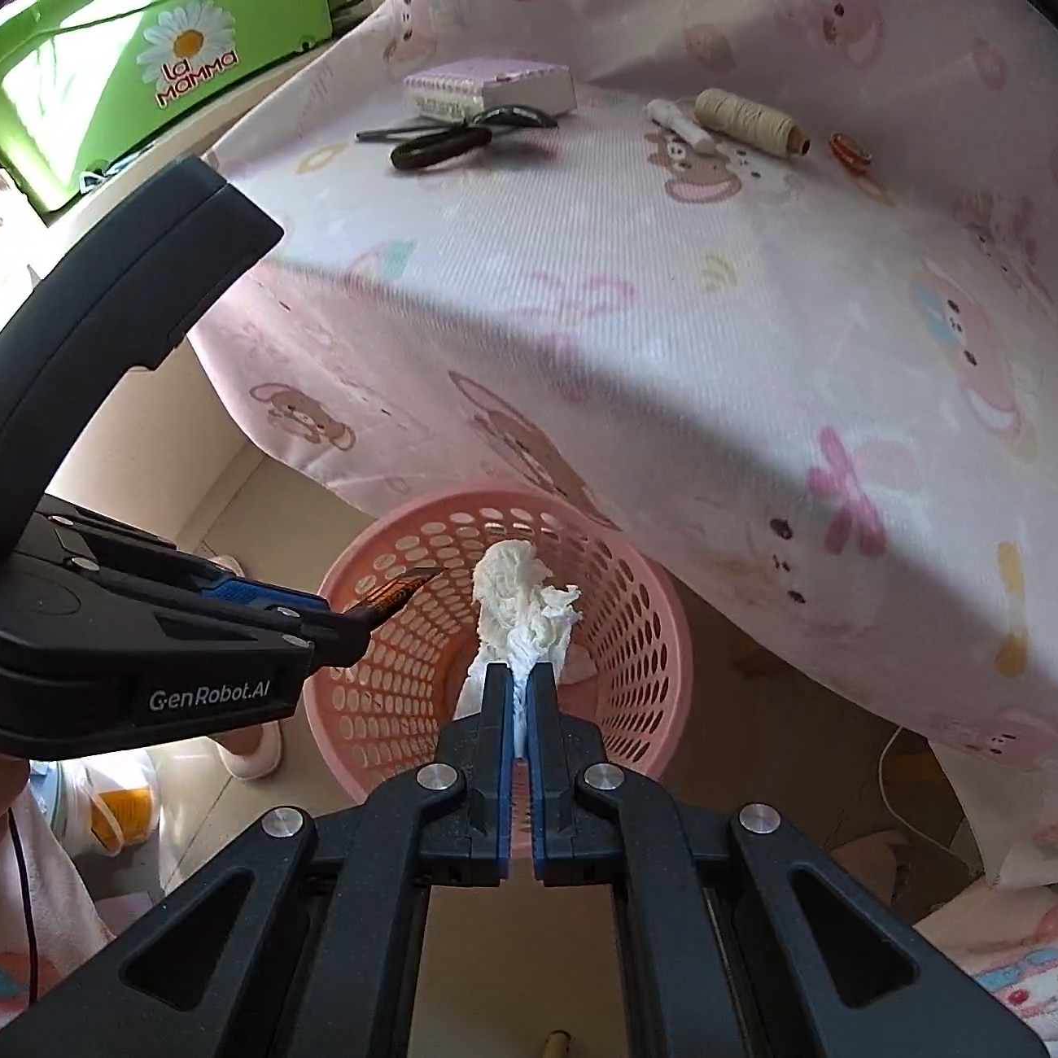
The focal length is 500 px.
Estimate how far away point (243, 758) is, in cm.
46.2
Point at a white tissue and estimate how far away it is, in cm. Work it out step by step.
Pixel: (525, 622)
Opposite edges: (480, 643), (567, 655)
Size in pixels = sqrt((567 - 480)^2 + (655 - 643)^2) = 88 px
Actual size: about 2.6 cm
Distance from the camera = focal length * actual size / size in pixels = 500 * 2.6 / 88 = 14.8 cm
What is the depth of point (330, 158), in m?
0.177
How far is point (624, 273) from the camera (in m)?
0.118
